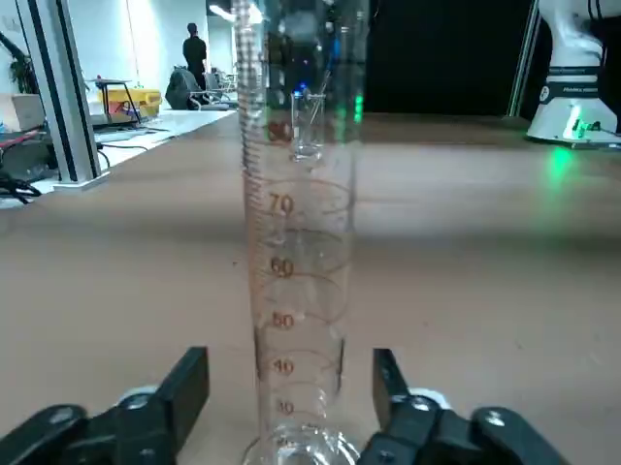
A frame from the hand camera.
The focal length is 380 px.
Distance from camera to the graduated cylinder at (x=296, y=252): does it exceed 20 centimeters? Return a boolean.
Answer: false
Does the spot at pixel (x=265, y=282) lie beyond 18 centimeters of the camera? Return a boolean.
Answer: false
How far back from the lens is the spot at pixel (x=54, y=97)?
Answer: approximately 48.9 centimeters
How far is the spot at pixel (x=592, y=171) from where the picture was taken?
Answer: approximately 70.2 centimeters
